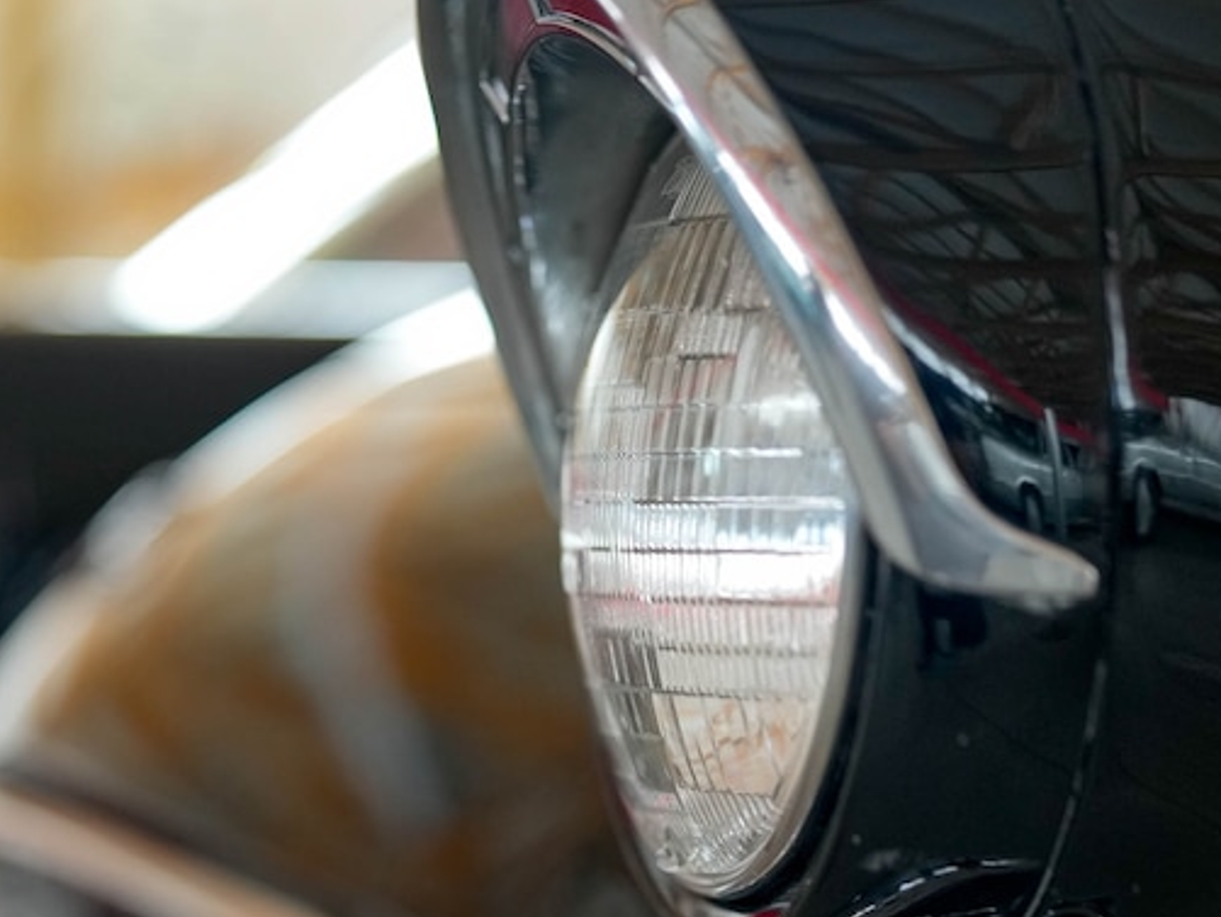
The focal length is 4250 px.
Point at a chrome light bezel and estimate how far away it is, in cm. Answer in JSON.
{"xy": [757, 164], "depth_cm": 87.4}
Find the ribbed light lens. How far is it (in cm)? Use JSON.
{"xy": [706, 546], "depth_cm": 96.5}
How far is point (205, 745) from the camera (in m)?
1.465
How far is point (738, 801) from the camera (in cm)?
96.1
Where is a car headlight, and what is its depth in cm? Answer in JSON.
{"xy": [745, 460], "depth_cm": 95.1}
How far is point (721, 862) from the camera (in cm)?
96.7
